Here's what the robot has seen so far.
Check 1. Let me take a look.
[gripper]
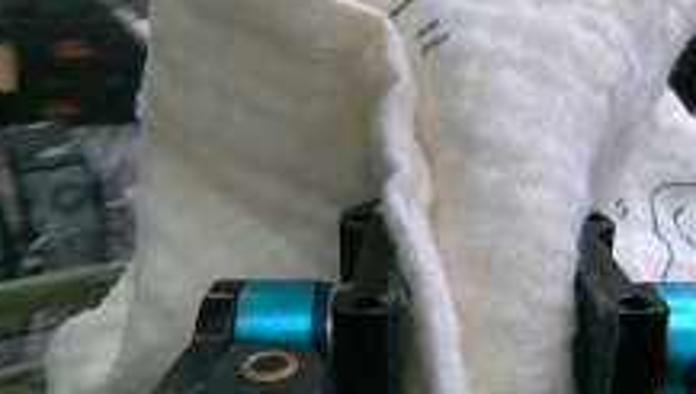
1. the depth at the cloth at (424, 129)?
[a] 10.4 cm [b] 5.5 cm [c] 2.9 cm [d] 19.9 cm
a
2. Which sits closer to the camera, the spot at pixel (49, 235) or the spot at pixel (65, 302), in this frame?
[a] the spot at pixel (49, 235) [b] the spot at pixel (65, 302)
b
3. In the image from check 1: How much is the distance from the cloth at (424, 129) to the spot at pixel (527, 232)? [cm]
2.3 cm.
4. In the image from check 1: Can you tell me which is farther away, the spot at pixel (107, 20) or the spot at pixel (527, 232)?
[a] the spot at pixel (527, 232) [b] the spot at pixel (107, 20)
b
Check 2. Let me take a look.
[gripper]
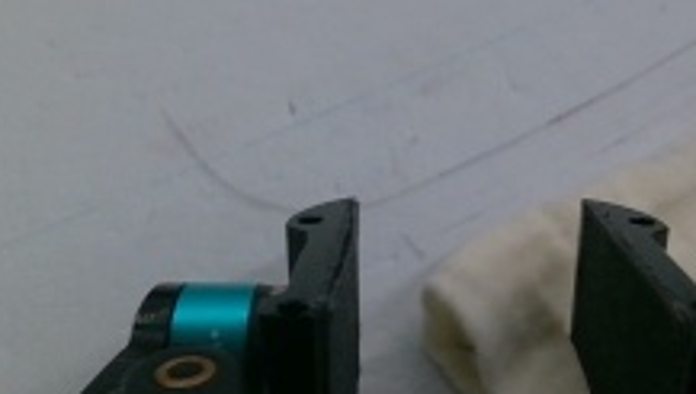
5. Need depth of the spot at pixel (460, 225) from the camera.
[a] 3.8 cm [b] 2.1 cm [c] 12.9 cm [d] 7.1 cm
c
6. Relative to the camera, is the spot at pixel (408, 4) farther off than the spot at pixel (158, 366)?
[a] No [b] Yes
b
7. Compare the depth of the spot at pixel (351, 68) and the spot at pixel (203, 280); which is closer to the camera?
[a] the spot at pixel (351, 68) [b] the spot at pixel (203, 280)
b
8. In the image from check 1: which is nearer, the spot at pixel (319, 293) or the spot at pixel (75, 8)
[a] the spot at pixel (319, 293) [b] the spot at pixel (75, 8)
a
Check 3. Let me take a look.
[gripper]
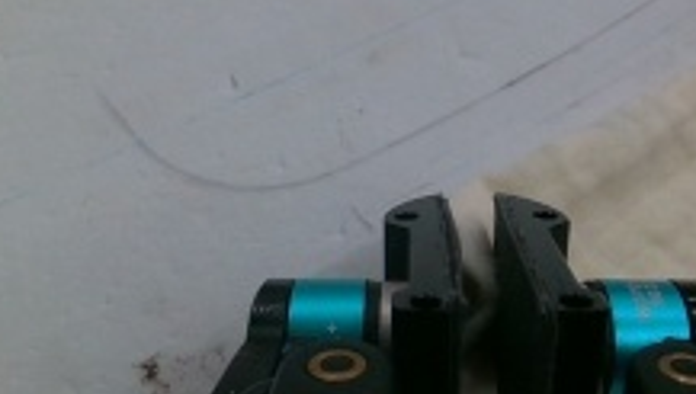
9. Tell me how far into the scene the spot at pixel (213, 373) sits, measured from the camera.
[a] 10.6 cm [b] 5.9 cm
a
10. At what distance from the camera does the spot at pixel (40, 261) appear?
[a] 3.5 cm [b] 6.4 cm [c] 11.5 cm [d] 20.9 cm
c
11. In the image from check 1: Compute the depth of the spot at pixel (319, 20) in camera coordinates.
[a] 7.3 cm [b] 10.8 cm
b
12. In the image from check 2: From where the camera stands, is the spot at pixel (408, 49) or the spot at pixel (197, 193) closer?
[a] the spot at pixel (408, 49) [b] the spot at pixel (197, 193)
b
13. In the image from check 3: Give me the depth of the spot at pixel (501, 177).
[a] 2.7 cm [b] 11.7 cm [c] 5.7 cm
b
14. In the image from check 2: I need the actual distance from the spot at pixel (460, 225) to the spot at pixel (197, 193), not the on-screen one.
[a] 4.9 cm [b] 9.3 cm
a
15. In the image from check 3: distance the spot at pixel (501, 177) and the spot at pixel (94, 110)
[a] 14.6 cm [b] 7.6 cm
b
